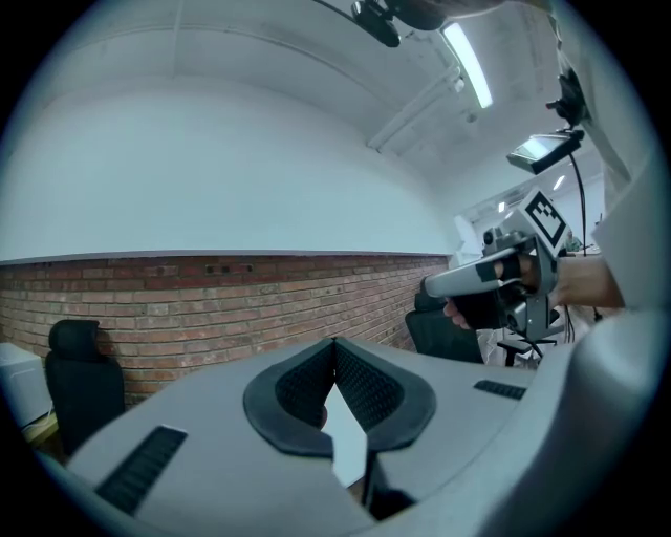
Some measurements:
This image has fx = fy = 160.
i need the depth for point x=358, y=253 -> Somewhere near 111 centimetres.
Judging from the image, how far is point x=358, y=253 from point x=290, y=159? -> I get 79 centimetres.
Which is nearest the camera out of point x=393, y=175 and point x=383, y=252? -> Point x=383, y=252, I think.
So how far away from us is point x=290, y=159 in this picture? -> 92 centimetres from the camera.
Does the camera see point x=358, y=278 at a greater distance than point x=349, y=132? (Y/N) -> N.
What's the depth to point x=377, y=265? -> Approximately 135 centimetres.
